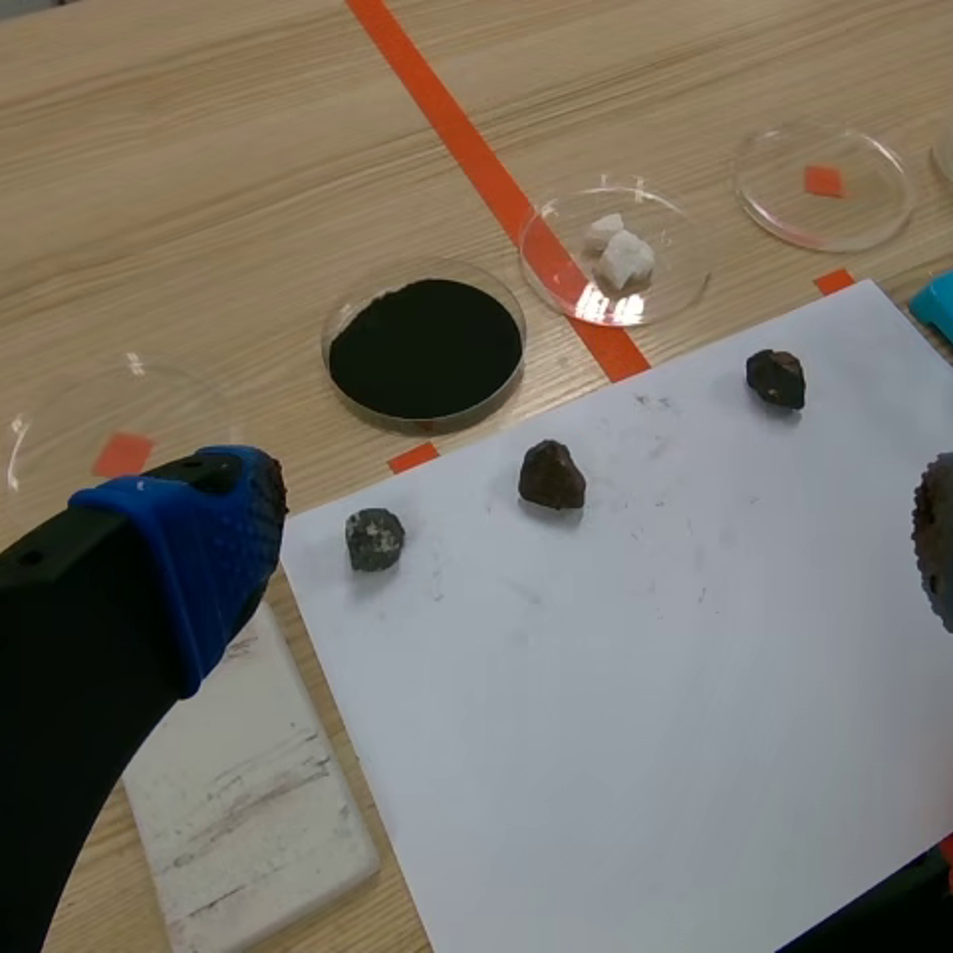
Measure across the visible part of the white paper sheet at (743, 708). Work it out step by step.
Actual size ≈ 21.2 cm
Edge pixels: (612, 386), (828, 914)
Apparent size = √((828 − 612)² + (914 − 386)²) = 570 px
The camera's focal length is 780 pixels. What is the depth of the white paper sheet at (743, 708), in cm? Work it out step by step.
Distance = focal length × actual size / apparent size = 780 × 21.2 / 570 = 29.0 cm
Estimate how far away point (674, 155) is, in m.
0.414
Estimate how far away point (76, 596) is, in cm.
7.4
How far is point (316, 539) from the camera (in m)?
0.303
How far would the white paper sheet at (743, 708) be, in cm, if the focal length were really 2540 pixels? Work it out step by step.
Distance = focal length × actual size / apparent size = 2540 × 21.2 / 570 = 94.5 cm
